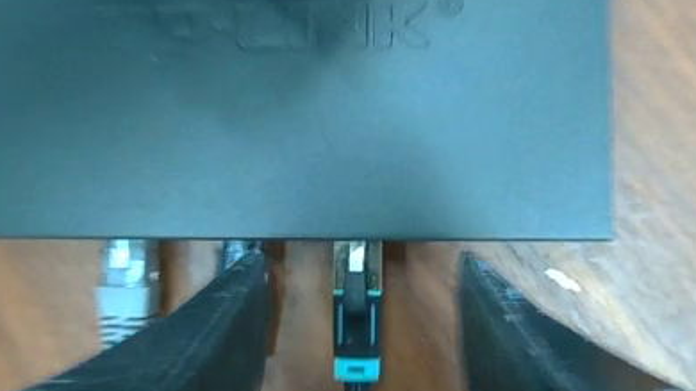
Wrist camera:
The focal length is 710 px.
Considering only the image's vertical axis, the way the switch at (279, 104) lies from the plug at (354, 315) is up.
The sideways direction that takes the gripper toward the switch at (279, 104) is left.
